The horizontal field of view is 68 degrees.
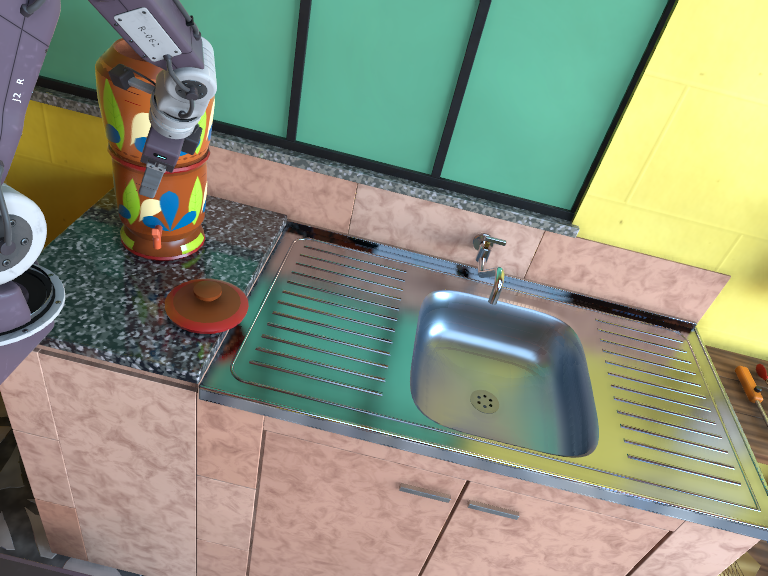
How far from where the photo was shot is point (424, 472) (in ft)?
3.882

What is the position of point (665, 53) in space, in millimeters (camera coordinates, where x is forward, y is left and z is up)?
(1204, -592, 493)

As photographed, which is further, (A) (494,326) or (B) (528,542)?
(A) (494,326)

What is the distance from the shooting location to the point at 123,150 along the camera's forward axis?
1.133 m

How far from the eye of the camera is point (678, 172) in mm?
1351

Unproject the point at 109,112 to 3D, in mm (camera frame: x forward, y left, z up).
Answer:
(1089, 522, 334)

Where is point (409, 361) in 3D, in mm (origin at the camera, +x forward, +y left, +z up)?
(1265, -56, -162)

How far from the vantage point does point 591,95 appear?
130.0 cm

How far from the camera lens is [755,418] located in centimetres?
142.7

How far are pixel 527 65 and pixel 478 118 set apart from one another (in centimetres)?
15.9

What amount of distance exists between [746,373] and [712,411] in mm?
275

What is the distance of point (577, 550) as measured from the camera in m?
1.273

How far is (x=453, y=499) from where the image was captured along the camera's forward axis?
4.019 feet

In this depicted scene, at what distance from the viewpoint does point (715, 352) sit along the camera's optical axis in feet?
5.281

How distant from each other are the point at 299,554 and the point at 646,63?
141.8cm

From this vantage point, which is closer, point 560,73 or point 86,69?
point 560,73

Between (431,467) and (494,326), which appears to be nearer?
(431,467)

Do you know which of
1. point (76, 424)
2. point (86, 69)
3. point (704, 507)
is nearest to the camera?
point (704, 507)

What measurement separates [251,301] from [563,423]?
791 mm

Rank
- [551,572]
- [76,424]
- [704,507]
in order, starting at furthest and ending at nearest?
[551,572]
[76,424]
[704,507]

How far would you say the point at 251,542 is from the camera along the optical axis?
58.68 inches

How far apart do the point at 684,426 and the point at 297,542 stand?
0.954 metres

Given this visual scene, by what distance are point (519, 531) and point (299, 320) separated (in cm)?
67.4
